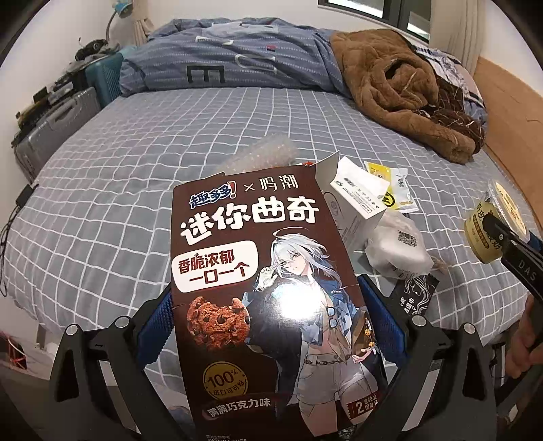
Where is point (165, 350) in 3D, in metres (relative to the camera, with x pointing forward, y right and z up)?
(0.167, -0.108, -0.132)

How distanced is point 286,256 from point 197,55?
0.860m

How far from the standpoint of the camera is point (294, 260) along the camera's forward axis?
0.095m

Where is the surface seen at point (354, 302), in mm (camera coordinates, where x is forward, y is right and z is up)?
(83, 37, -35)

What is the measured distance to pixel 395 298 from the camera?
204 mm

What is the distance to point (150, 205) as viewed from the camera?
0.903ft

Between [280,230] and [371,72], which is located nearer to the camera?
[280,230]

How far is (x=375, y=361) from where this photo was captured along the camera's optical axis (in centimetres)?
6.6

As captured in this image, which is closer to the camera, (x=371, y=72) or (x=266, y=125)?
(x=266, y=125)

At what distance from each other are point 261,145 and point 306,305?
0.282 meters

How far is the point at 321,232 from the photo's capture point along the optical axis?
10.3 cm

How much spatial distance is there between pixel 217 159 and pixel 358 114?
52.9 cm

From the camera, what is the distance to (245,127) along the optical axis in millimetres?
445

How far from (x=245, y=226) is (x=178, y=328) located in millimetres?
61

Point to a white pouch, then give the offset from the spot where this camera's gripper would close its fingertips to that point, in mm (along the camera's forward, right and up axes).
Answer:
(397, 245), offset (76, 146, 9)

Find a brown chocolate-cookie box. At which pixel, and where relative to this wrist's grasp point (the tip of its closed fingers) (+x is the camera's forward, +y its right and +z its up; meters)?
(267, 291), offset (-0.043, -0.001, 0.005)

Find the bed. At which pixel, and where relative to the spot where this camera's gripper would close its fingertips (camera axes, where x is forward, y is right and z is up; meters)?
(101,189), offset (0.159, -0.310, 0.096)

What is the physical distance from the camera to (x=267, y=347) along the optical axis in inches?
2.95

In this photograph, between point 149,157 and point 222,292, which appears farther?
point 149,157

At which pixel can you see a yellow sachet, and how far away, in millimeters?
(390, 189), 313 millimeters

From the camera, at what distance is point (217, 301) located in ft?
0.283
